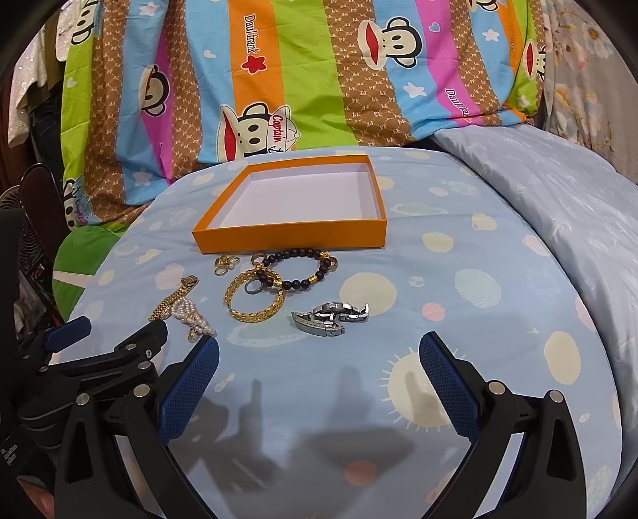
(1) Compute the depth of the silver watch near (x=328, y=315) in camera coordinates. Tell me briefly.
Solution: 18.5cm from the camera.
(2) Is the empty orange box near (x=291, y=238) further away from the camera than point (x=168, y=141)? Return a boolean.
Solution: False
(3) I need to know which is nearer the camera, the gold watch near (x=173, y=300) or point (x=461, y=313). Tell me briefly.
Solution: Pretty sure it's point (x=461, y=313).
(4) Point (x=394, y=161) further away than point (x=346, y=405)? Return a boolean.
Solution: True
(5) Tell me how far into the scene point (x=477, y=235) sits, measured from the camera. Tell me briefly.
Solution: Depth: 24.3cm.
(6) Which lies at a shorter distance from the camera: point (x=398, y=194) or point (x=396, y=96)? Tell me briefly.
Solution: Should be point (x=398, y=194).
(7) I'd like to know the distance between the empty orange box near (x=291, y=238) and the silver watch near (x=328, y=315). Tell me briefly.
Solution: It comes to 9.8cm.
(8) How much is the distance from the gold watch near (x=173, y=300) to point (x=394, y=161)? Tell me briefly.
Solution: Around 41.4cm, point to point.
